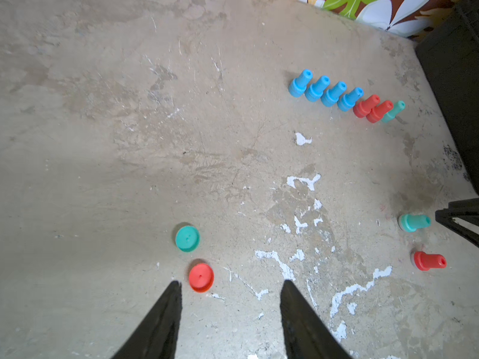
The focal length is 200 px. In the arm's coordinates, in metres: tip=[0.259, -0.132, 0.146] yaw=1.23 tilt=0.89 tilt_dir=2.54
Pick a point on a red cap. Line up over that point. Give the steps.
Red cap: at (201, 277)
Going straight down, the gripper lands at: (194, 277)
Error right in the image ≈ 0.007 m
Error up in the image ≈ -0.001 m
Image right, in the arm's axes = (cos(yaw), sin(yaw)) = (cos(1.23), sin(1.23)) = (0.334, 0.942)
Image up, in the arm's axes = (-sin(yaw), cos(yaw)) = (-0.942, 0.334)
Move = error right * image right + error up * image up = 0.007 * (0.334, 0.942) + (-0.001) * (-0.942, 0.334) = (0.003, 0.006) m
Target = tip + move = (0.259, -0.132) + (0.003, 0.006) = (0.262, -0.126) m
Distance to move = sqrt(0.003^2 + 0.006^2) = 0.007 m
Lined up to begin with (within 0.02 m)? 0.007 < 0.02, so yes
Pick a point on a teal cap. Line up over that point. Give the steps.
Teal cap: at (187, 238)
Going straight down, the gripper lands at: (194, 277)
Error right in the image ≈ -0.012 m
Error up in the image ≈ 0.036 m
Image right, in the arm's axes = (cos(yaw), sin(yaw)) = (cos(1.23), sin(1.23)) = (0.334, 0.942)
Image up, in the arm's axes = (-sin(yaw), cos(yaw)) = (-0.942, 0.334)
Move = error right * image right + error up * image up = -0.012 * (0.334, 0.942) + 0.036 * (-0.942, 0.334) = (-0.038, 0.001) m
Target = tip + move = (0.259, -0.132) + (-0.038, 0.001) = (0.221, -0.131) m
Distance to move = sqrt((-0.038)^2 + 0.001^2) = 0.038 m
Lined up to begin with (within 0.02 m)? 0.038 >= 0.02, so no
